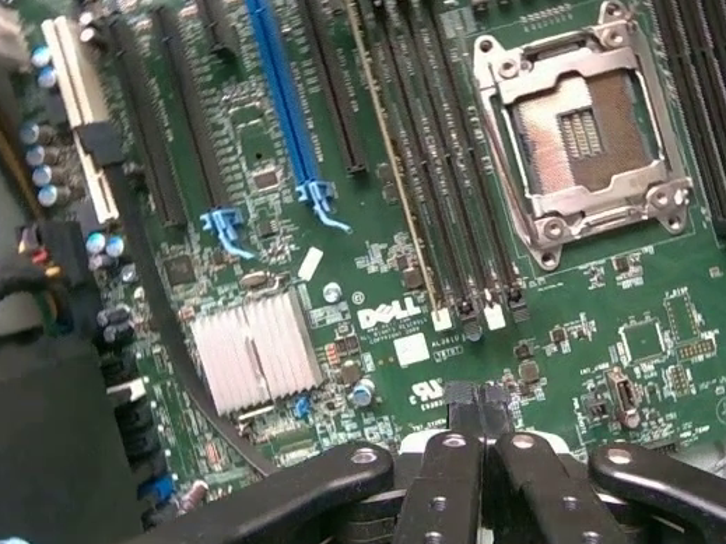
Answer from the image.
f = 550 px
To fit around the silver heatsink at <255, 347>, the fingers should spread 45 millimeters.
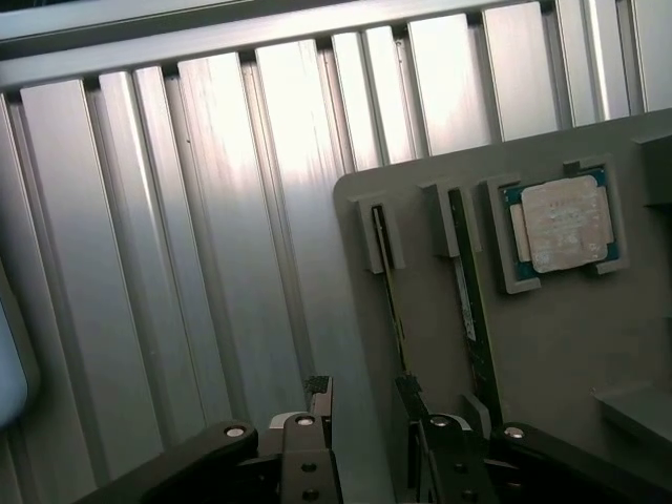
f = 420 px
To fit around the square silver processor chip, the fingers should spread 44 millimeters.
